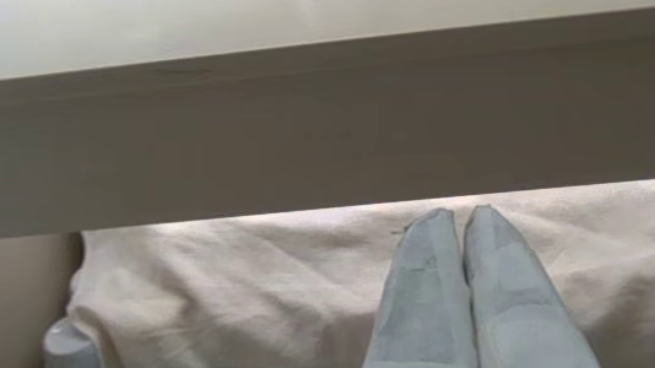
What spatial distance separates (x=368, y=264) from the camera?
71.4 centimetres

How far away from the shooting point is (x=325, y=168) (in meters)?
0.44

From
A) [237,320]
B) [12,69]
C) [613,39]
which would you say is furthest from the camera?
[237,320]

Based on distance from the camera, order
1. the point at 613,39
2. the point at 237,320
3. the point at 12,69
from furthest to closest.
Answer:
the point at 237,320 > the point at 12,69 > the point at 613,39

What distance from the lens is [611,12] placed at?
1.203ft

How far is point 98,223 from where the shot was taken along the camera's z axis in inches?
19.02

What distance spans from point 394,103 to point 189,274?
1.278ft

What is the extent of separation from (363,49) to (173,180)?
0.445ft

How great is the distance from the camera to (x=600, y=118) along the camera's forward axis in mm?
403

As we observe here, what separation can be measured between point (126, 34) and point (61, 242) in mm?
412

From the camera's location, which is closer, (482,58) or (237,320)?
(482,58)

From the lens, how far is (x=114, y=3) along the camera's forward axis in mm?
479

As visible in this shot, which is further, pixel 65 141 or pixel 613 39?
pixel 65 141

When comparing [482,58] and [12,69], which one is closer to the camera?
[482,58]

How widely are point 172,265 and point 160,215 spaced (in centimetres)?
28.6

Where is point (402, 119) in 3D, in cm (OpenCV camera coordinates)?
(4.0, -3.2, 41.4)

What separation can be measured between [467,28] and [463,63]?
1.9cm

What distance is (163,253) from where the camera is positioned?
756 millimetres

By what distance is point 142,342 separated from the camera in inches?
28.37

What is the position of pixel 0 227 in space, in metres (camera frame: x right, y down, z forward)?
(-0.193, 0.027, 0.492)

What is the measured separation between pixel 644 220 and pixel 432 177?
0.32m

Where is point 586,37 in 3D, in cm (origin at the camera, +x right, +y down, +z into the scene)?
(12.1, -6.8, 37.4)

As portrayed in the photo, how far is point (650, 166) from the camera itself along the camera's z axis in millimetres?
421
